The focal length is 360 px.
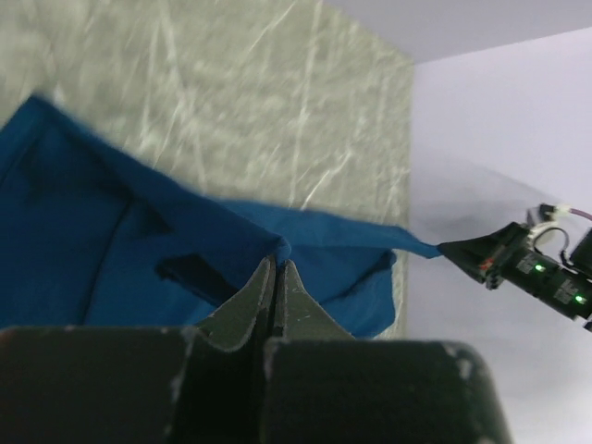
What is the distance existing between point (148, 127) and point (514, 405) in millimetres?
807

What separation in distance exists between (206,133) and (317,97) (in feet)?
0.639

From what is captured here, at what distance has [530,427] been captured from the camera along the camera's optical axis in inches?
27.06

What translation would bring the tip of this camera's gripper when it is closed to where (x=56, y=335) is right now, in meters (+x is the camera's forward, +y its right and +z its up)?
(-0.115, -0.017, 0.007)

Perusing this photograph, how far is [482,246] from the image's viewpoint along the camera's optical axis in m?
0.558

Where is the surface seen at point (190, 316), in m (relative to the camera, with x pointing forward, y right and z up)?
(0.319, -0.092, -0.082)

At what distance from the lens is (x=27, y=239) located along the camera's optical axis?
0.228 meters

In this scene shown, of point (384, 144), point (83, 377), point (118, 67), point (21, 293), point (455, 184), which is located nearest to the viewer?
point (83, 377)

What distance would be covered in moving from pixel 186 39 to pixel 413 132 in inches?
21.93

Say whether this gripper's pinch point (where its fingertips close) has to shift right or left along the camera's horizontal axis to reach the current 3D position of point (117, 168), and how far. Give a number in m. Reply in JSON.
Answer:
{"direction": "left", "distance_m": 0.113}

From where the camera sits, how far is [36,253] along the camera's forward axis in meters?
0.233

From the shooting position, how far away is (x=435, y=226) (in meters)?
0.748

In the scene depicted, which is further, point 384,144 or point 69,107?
point 384,144

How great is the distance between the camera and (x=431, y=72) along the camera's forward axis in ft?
2.393

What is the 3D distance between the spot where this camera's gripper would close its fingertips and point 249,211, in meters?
0.235

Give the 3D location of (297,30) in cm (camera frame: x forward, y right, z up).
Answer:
(43.4, 0.3, 23.5)

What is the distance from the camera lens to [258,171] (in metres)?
0.398

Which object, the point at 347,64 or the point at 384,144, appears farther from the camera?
the point at 384,144

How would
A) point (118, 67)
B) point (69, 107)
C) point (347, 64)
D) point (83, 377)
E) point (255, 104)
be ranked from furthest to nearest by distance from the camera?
1. point (347, 64)
2. point (255, 104)
3. point (118, 67)
4. point (69, 107)
5. point (83, 377)

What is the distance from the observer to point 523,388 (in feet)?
2.246

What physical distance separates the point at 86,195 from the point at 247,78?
0.675 ft

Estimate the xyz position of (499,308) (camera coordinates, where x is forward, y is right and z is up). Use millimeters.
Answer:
(692, 394, -162)

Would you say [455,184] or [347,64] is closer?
[347,64]

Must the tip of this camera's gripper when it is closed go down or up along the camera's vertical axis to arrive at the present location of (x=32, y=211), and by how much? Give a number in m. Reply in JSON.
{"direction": "up", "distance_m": 0.026}

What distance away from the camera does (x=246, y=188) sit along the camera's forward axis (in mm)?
385

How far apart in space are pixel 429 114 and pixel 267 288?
73.2cm

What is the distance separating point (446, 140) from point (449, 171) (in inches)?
2.48
